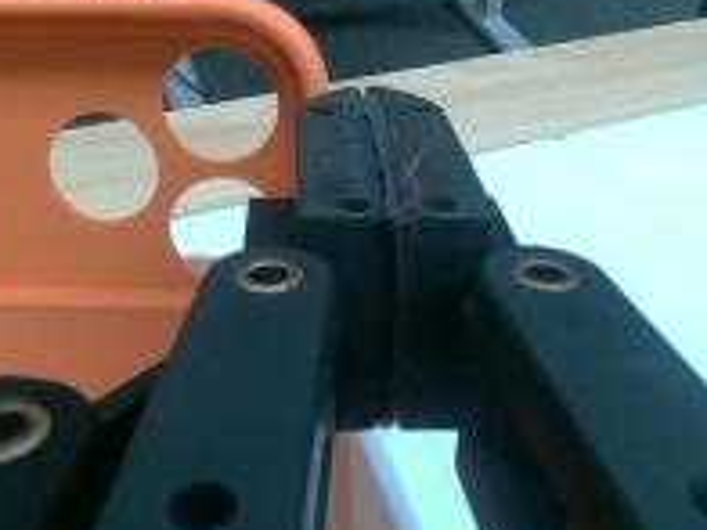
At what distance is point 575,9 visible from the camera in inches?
79.48

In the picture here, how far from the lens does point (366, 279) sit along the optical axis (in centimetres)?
9.1

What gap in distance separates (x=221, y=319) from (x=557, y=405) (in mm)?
30

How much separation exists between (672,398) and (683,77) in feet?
1.281

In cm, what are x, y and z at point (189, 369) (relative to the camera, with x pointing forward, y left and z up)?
(6.6, 1.4, -0.9)

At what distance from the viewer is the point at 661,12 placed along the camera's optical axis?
2030 millimetres

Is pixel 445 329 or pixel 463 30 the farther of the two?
pixel 463 30

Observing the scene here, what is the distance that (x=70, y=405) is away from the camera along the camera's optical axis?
0.063 metres

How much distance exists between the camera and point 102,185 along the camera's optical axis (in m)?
0.301

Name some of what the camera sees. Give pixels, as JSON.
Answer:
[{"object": "orange phone case", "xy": [5, 261]}]

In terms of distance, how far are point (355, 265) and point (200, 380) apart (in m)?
0.030

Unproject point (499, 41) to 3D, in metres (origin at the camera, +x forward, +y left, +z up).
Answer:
(1.819, -0.343, 0.527)

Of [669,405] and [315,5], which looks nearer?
[669,405]

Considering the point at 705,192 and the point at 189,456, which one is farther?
the point at 705,192

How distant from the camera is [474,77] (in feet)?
1.310

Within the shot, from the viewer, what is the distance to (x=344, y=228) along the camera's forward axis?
89 millimetres

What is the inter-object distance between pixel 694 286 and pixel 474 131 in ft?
0.410

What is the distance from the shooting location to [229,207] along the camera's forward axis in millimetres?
287
